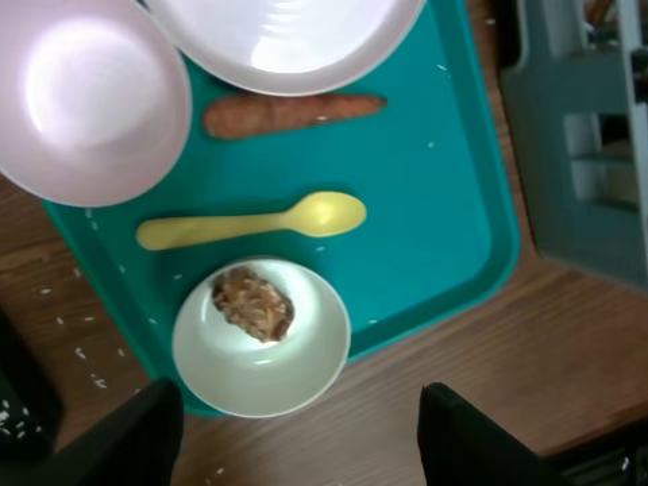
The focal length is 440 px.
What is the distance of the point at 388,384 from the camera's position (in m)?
0.387

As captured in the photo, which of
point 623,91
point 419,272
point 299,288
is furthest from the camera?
point 419,272

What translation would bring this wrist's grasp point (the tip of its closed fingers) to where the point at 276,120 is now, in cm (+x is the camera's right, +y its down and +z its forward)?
(-2.5, -11.1, 18.2)

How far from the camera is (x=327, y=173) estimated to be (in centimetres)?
31.7

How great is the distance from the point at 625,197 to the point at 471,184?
0.099 metres

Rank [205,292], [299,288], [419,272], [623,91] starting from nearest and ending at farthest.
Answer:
1. [623,91]
2. [205,292]
3. [299,288]
4. [419,272]

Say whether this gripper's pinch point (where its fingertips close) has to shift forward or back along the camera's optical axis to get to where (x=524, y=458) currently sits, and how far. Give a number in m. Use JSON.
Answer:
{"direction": "back", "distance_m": 0.032}

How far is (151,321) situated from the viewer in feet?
1.057

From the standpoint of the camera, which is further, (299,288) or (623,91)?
(299,288)

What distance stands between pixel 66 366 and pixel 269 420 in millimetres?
168

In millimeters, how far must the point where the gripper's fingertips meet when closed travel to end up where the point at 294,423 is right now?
311

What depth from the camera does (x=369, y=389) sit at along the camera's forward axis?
1.262 feet

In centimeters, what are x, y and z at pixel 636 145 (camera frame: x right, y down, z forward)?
(17.2, -5.4, 24.9)

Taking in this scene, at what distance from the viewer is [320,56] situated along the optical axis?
0.946 ft

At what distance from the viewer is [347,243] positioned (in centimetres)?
33.6

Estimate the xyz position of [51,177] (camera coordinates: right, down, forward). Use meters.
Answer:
(-0.164, -0.039, 0.254)

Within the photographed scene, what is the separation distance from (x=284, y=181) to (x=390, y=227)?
0.090m

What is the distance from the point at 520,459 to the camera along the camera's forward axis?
0.063 metres

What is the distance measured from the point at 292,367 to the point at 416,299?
0.115 metres

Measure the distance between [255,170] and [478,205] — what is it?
0.176m

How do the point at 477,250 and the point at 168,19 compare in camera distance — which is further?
the point at 477,250

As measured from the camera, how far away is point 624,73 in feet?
0.779

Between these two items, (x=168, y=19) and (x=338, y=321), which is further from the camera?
(x=338, y=321)

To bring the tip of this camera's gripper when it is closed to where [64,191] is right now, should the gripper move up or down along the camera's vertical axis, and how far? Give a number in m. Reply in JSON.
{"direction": "up", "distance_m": 0.065}

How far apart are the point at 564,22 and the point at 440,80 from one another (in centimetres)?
8.0

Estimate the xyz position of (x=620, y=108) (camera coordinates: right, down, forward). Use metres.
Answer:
(0.163, -0.074, 0.248)

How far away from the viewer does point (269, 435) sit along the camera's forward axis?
1.239ft
